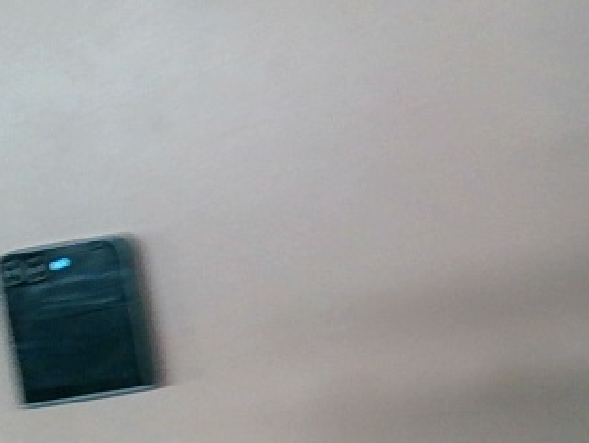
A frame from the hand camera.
the squarish black folded phone width (cm) = 7.9
